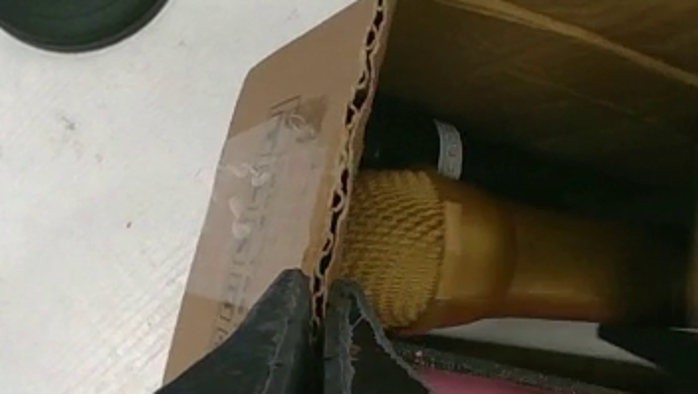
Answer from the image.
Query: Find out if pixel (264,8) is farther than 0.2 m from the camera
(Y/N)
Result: Y.
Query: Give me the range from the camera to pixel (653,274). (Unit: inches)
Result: 11.2
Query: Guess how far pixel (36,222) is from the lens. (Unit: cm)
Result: 41.4
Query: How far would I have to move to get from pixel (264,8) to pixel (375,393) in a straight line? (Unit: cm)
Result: 35.2
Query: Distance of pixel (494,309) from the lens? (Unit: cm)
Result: 26.6
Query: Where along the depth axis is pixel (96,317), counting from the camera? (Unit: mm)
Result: 409
